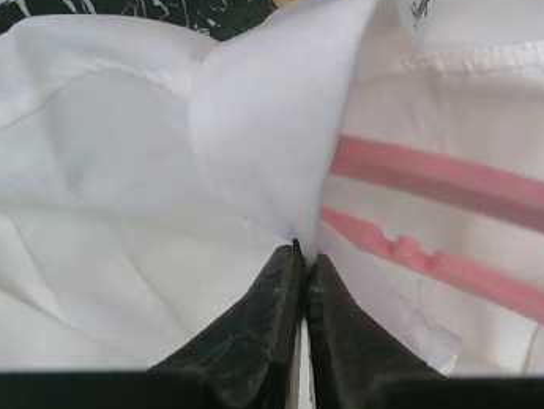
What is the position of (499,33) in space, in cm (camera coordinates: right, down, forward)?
(8.5, -6.4, 22.5)

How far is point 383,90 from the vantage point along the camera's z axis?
24.6 centimetres

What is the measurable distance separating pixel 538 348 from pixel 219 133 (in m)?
0.191

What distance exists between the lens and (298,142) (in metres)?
0.137

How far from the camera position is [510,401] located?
0.106 ft

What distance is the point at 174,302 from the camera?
0.883ft

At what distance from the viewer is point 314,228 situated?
14.2cm

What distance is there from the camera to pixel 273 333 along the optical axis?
9.3 cm

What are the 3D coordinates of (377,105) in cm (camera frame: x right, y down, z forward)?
(4.3, -4.1, 24.9)

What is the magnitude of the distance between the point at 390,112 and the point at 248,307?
16.4 cm

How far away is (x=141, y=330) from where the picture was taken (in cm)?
26.7

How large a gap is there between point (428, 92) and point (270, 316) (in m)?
0.167

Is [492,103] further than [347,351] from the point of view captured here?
Yes

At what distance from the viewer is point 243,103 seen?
0.140m

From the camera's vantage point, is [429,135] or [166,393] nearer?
[166,393]

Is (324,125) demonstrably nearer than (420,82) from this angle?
Yes

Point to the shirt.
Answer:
[134, 179]
